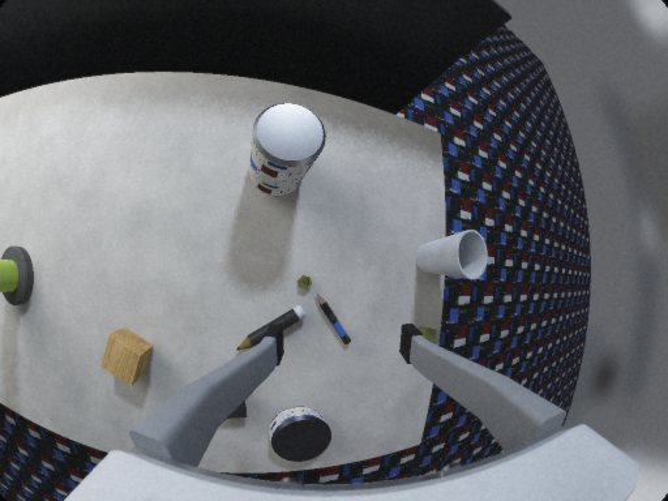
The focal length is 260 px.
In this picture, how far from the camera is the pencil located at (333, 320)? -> 33.2 centimeters
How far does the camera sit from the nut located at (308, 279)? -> 32.6 centimeters
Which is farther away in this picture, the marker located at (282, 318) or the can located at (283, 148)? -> the marker
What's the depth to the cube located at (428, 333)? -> 37.0 centimeters
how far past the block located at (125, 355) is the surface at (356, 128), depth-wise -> 17.2 centimeters
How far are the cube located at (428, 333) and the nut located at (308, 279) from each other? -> 20.8 centimeters
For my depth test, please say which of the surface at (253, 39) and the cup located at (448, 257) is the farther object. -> the surface at (253, 39)
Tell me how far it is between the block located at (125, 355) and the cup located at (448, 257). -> 41.8 centimeters
